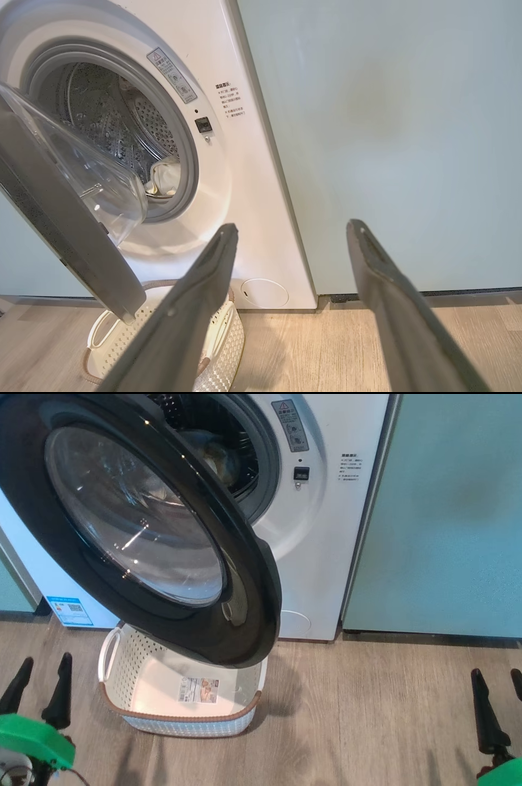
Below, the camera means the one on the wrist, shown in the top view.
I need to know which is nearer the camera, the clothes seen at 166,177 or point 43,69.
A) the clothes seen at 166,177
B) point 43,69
B
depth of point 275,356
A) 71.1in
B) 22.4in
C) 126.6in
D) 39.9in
B
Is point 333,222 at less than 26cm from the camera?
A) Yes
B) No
B
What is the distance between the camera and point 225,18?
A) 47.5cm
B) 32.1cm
B
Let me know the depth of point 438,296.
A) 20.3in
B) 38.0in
A
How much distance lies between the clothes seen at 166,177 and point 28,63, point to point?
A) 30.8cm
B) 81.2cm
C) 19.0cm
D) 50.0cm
A
